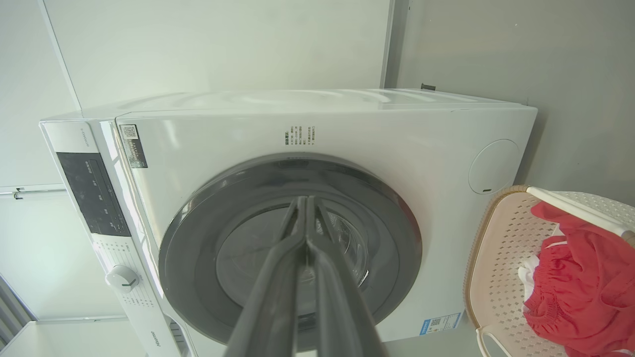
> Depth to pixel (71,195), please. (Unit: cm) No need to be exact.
43
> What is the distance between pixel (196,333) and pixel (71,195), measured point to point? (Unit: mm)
383
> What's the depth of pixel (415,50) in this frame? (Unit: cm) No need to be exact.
85
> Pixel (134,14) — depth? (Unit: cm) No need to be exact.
74
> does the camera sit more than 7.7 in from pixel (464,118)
yep
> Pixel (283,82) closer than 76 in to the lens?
yep
